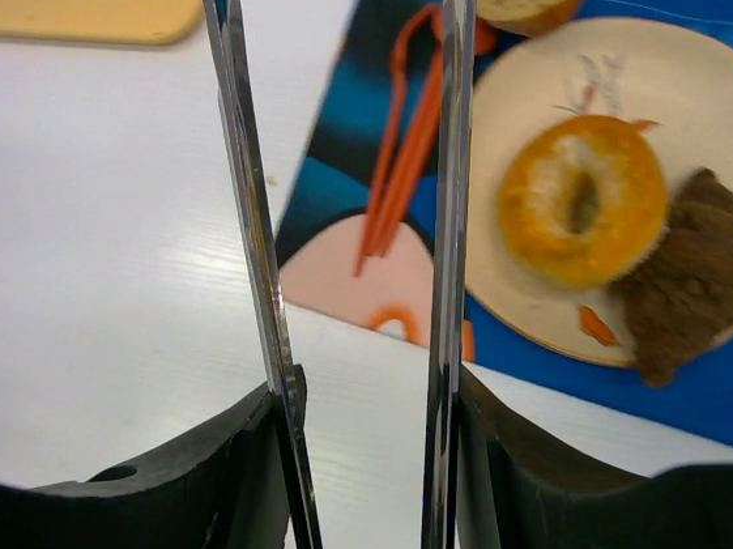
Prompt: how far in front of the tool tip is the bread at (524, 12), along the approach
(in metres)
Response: Estimated 0.218 m.

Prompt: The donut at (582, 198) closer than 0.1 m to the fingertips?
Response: No

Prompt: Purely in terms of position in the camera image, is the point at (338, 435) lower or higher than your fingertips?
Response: The point at (338, 435) is lower in the camera image.

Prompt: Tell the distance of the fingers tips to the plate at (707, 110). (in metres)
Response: Around 0.272 m, I'd say.

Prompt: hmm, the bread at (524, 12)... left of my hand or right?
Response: Right, I think.

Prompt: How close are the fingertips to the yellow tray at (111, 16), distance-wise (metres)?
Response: I'd put it at 0.363 m.

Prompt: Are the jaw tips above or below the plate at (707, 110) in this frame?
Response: The jaw tips appear below the plate at (707, 110) in the frame.

